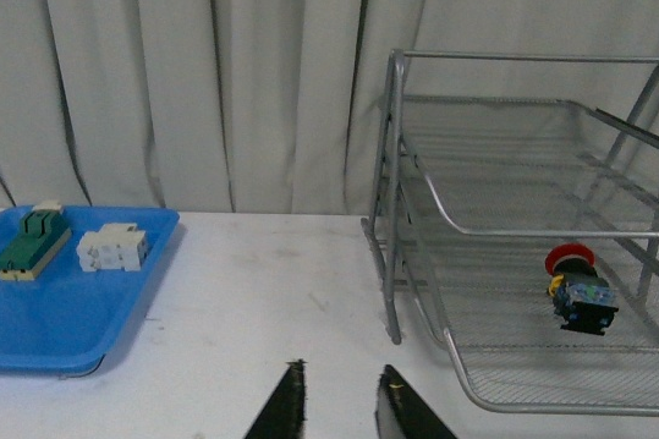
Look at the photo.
> Suppose I flip the picture like a mirror. Where does the button located at (581,290) land relative to the green-and-cream component: right or left? Answer in JSON.
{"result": "left"}
> Would a leftward swipe starting at the green-and-cream component, as seen by the camera, head toward the button located at (581,290)? Answer in JSON.
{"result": "no"}
> To grab the white terminal block located at (111,247), should the gripper move toward the right or left side of the image? Answer in JSON.
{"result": "left"}
> If the two objects were actually the same size, which would look smaller in the image, the button located at (581,290) or the green-and-cream component? Answer in JSON.
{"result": "the green-and-cream component"}
> Would a student be correct in claiming the camera is closer to the green-and-cream component than to the button located at (581,290)? Answer in JSON.
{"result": "no"}
